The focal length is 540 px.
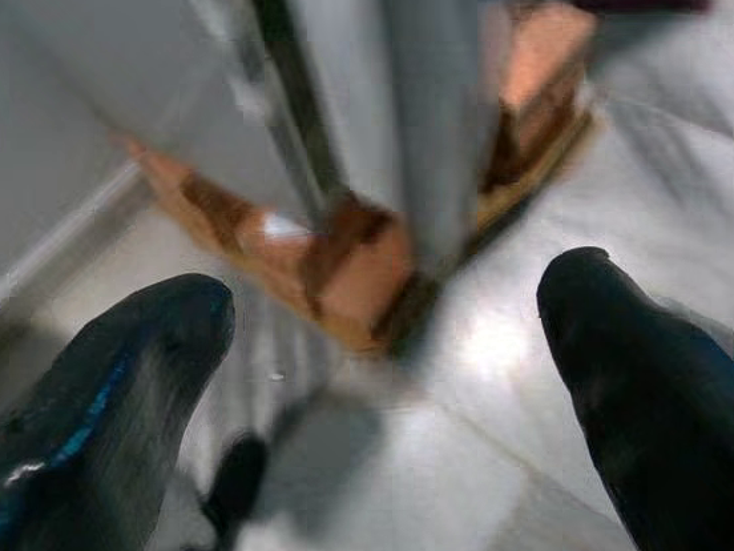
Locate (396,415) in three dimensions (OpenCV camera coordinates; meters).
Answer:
(0.040, 0.193, 0.741)

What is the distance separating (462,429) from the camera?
28.54 inches

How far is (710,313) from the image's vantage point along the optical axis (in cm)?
76.1

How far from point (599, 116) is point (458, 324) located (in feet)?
1.464

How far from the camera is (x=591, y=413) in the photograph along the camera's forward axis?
0.279ft

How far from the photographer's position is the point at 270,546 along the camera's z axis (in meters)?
0.689

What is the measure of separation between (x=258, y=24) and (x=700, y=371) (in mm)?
377

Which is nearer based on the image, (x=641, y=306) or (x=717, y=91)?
(x=641, y=306)

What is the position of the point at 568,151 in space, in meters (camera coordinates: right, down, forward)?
(0.328, -0.203, 0.882)

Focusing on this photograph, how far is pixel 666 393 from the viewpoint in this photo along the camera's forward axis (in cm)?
6.9

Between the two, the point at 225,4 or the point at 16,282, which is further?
the point at 16,282

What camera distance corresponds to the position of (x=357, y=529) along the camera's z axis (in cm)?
68.8

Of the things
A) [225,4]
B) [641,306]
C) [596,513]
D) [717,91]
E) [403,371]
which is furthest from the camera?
[717,91]

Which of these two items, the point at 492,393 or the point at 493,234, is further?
the point at 493,234

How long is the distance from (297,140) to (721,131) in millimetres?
762

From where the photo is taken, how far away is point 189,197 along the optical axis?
29.29 inches

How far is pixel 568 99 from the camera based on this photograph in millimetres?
848

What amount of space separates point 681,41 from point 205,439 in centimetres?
103.5

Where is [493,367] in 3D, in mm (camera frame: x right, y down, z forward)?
(176, 129, 755)

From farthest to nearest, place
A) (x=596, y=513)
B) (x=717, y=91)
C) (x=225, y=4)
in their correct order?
(x=717, y=91), (x=596, y=513), (x=225, y=4)

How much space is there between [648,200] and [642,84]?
0.749ft

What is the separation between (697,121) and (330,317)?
0.682m

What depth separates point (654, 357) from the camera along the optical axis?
2.79 inches
